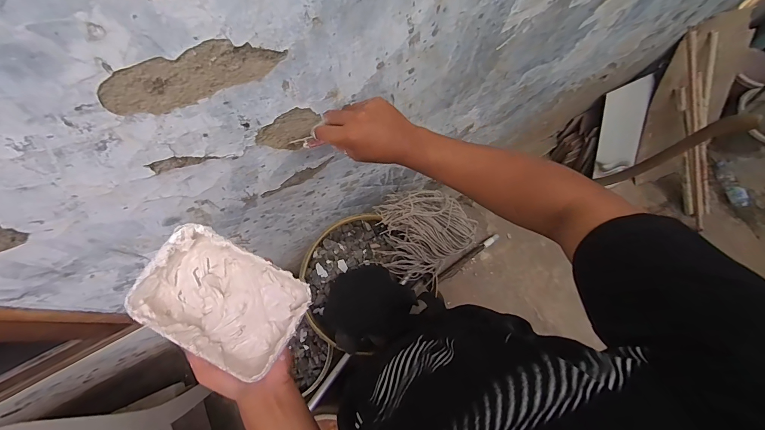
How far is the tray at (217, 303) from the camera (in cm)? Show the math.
Edges: (149, 261), (289, 341)
True span ≈ 17.8 cm
Span in pixels = √((289 - 149)² + (341 - 261)²) = 161 px
Focal length ≈ 340 px
Depth = focal length × true span / span in pixels = 340 × 17.8 / 161 = 37.6 cm
